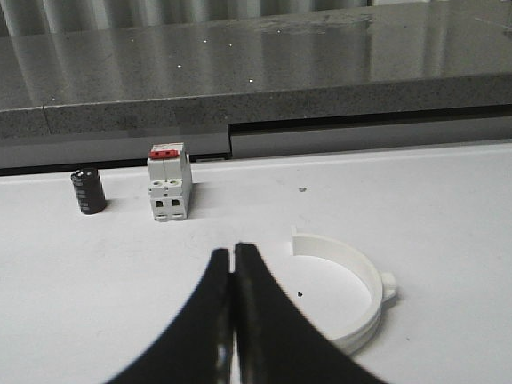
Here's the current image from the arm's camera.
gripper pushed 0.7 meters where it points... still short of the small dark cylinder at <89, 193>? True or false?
False.
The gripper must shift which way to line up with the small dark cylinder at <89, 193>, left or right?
Left.
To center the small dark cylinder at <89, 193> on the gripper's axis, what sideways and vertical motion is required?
0.162 meters to the left; 0.134 meters down.
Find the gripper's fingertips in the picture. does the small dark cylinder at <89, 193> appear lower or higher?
Higher.
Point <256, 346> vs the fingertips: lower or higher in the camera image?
Lower.
